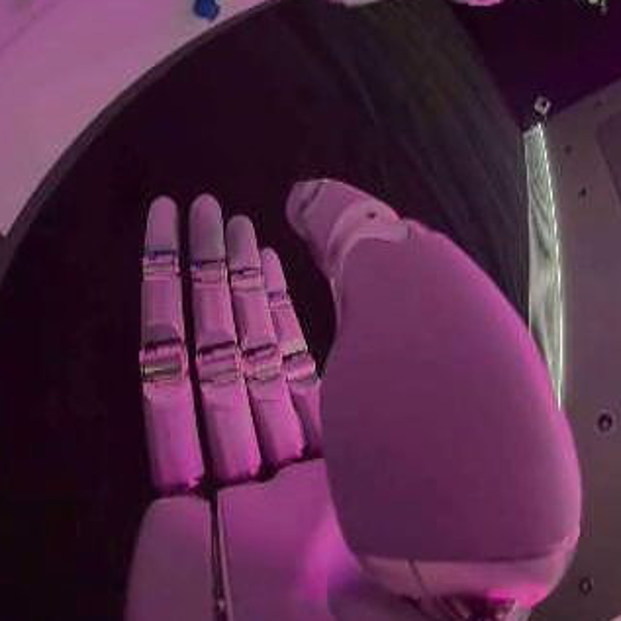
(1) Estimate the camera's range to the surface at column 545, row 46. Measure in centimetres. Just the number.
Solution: 117.3
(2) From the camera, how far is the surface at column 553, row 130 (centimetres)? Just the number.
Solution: 156.1
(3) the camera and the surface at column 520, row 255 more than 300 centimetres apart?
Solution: no
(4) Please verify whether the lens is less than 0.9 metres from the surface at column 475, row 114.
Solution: no
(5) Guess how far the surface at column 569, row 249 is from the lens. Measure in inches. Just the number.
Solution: 50.7
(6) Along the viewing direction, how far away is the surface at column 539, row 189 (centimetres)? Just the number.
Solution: 166.0
